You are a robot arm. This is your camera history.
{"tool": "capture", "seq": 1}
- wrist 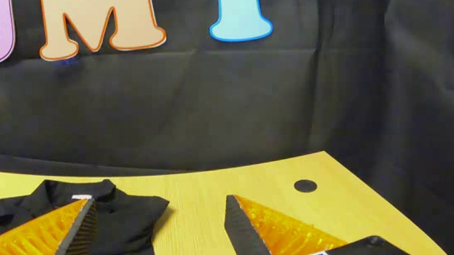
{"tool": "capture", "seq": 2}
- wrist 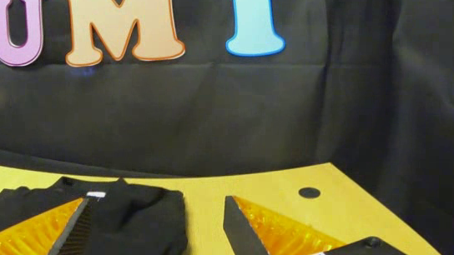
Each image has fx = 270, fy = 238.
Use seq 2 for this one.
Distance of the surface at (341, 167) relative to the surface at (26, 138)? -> roughly 1023mm
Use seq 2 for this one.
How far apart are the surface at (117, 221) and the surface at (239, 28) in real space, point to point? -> About 599mm, straight-line.
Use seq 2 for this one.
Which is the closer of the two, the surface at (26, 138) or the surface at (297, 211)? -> Looks like the surface at (297, 211).
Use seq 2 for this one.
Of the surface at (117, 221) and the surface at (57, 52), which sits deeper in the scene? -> Farther: the surface at (57, 52)
